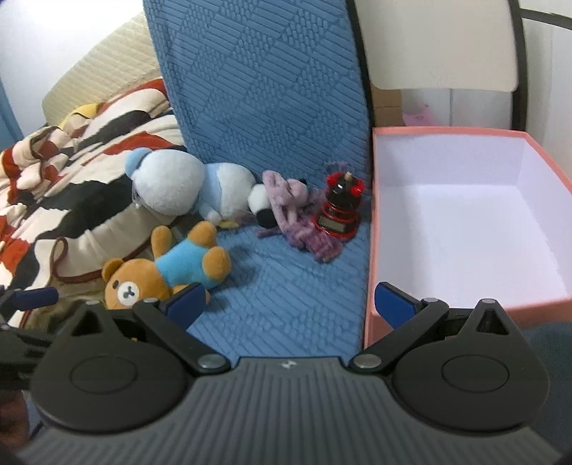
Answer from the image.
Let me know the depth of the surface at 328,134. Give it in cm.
About 41.3 centimeters

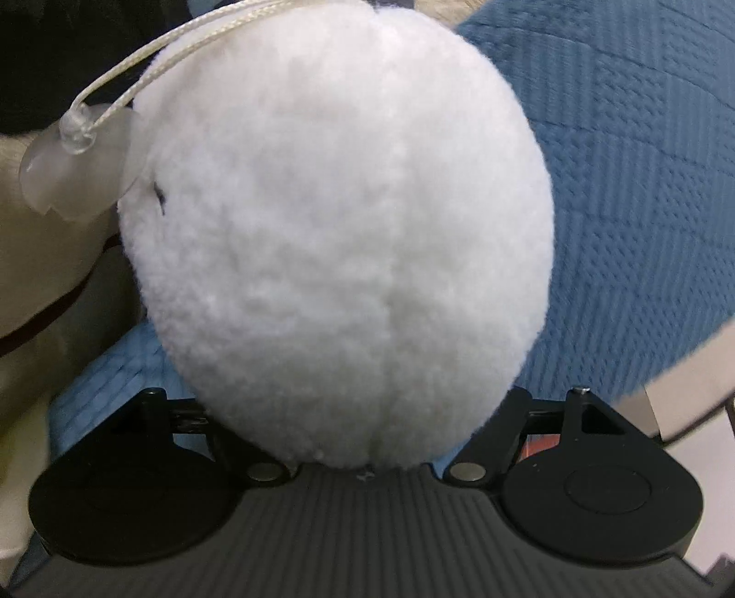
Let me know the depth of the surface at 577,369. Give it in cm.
About 23.7 centimeters

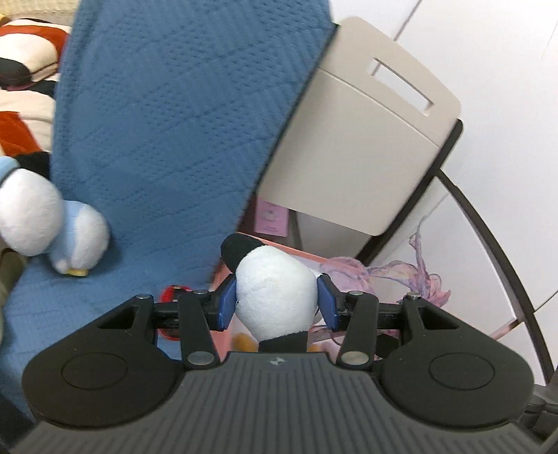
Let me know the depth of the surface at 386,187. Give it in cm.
About 49.2 centimeters

